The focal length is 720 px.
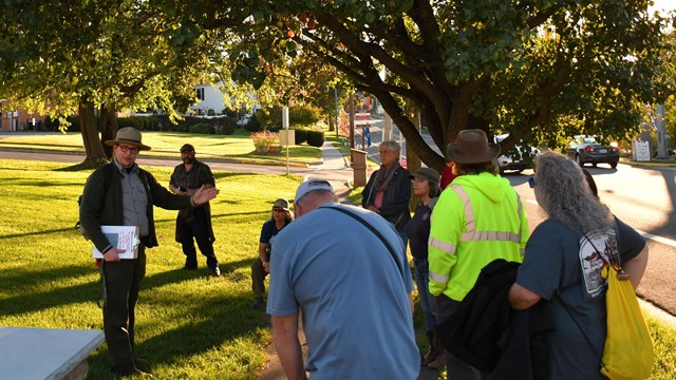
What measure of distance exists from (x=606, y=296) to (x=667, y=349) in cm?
392

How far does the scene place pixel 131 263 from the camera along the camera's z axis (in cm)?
572

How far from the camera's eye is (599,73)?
8.73 m

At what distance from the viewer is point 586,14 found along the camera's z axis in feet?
29.1

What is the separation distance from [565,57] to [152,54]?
596 cm

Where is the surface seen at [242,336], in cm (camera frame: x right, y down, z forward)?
(-96, 147, 728)

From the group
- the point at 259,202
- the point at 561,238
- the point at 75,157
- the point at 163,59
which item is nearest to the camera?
the point at 561,238

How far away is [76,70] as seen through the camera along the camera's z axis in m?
9.13

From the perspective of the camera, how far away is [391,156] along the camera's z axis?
300 inches

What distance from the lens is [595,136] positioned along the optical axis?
940cm

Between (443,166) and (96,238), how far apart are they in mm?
5347

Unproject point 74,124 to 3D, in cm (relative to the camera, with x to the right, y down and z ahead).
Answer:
(-2263, -567, 6209)

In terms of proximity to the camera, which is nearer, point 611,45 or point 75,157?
point 611,45

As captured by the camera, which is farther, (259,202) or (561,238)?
(259,202)

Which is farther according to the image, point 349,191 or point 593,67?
point 349,191

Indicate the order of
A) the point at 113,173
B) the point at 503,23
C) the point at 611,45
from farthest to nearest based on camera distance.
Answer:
1. the point at 611,45
2. the point at 503,23
3. the point at 113,173

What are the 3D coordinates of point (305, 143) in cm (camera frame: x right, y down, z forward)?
(-265, -386, 5944)

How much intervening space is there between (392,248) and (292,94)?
10333mm

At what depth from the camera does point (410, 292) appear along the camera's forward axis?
3.62 metres

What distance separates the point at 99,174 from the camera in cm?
560

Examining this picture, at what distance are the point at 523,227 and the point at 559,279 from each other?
146 centimetres

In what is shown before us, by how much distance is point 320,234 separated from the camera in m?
3.05

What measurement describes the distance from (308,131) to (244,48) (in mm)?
51242
